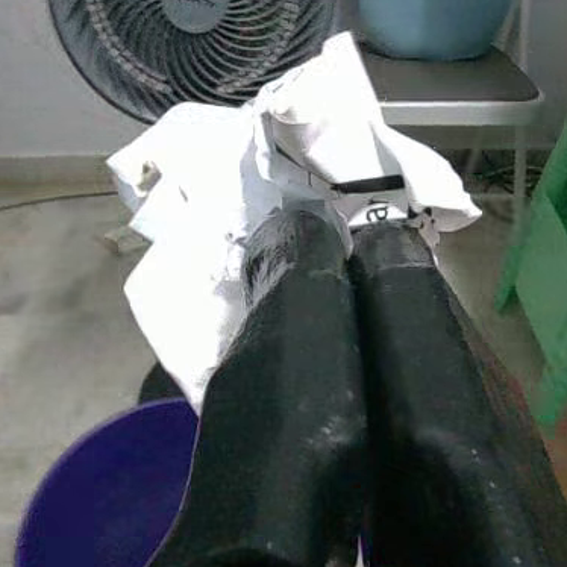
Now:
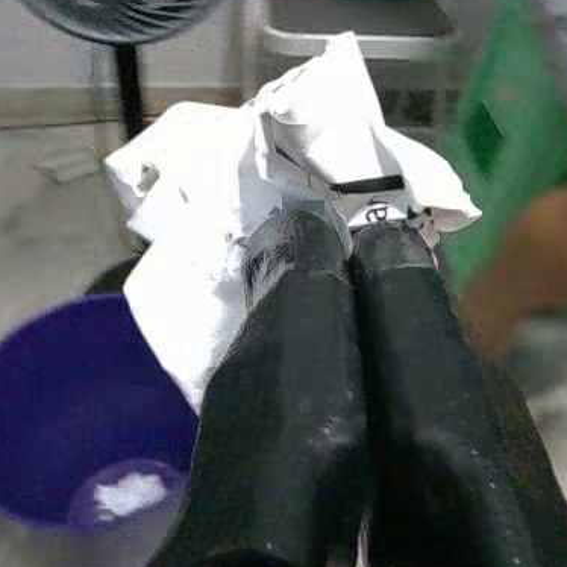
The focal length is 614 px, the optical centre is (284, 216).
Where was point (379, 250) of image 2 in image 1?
on the gripper
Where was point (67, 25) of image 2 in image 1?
[140, 112]
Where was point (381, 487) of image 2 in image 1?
on the gripper
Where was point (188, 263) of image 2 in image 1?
moved
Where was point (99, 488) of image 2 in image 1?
out of view
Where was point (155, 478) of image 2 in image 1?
out of view
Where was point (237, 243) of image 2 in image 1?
moved
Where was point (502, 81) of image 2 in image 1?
out of view
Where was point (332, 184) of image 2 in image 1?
moved
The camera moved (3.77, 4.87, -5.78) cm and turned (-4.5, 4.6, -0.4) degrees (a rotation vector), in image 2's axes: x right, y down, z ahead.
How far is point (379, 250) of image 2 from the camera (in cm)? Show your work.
In image 1: it moves with the camera, so can't triangulate
Estimated depth ≈ 8.2 cm
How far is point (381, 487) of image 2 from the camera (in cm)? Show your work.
In image 1: it moves with the camera, so can't triangulate
Estimated depth ≈ 5.9 cm
